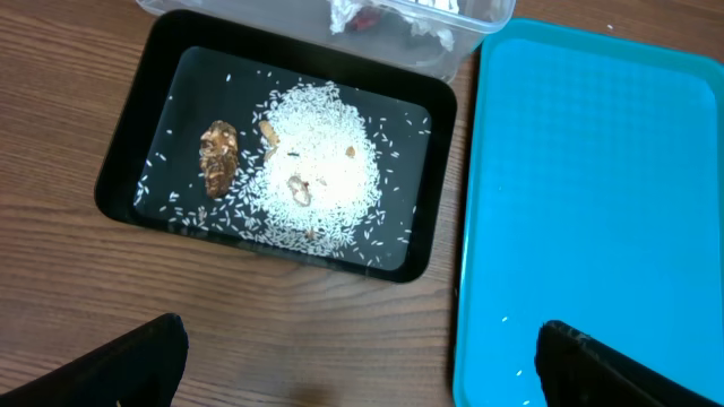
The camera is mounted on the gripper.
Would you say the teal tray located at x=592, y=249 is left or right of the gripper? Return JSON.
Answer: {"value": "right"}
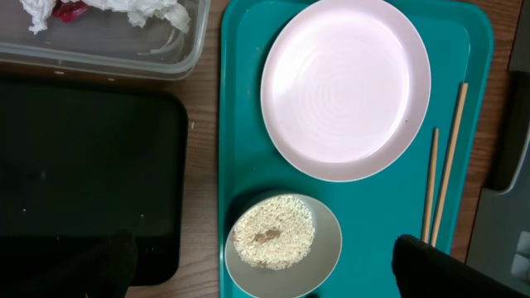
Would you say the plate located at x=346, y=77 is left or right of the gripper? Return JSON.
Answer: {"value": "right"}
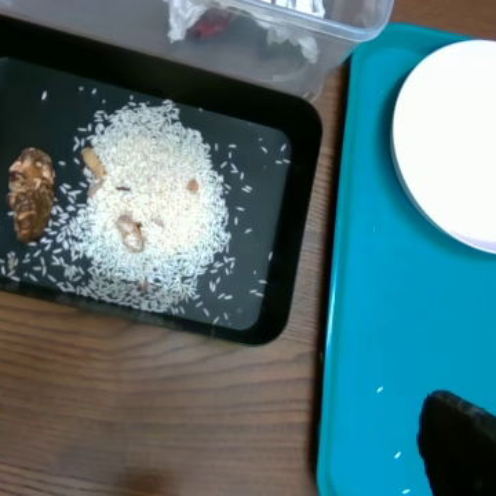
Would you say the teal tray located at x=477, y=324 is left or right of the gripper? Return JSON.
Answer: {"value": "right"}
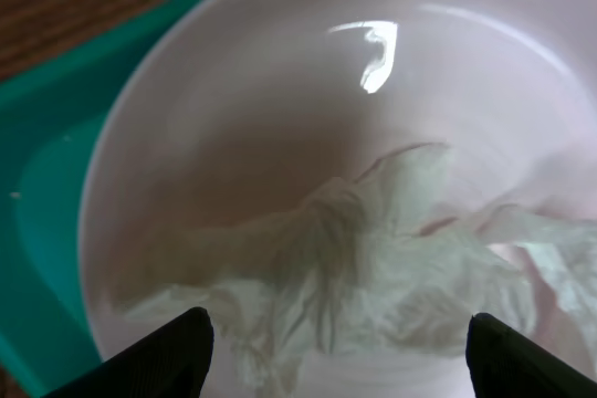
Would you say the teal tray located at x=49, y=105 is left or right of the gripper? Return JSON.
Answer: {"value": "left"}
